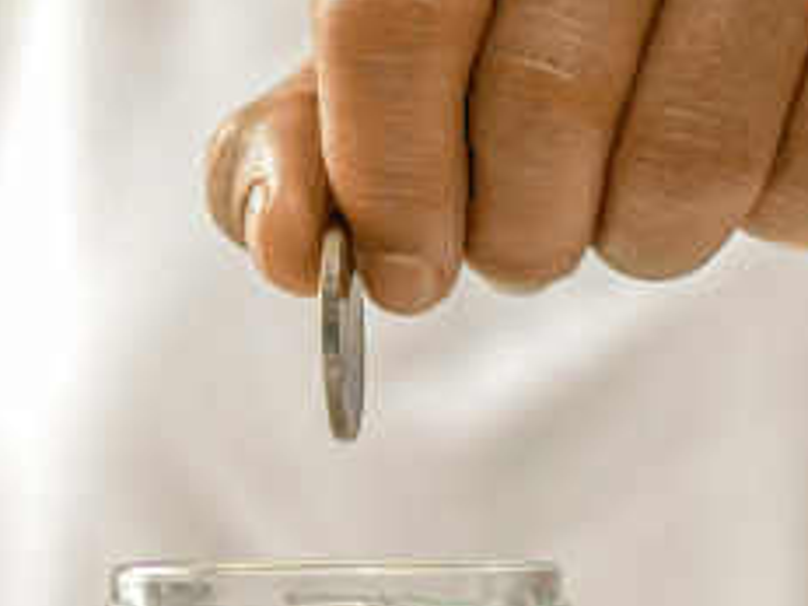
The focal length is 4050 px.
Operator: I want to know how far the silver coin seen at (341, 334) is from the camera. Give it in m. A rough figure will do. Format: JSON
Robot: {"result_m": 0.44}
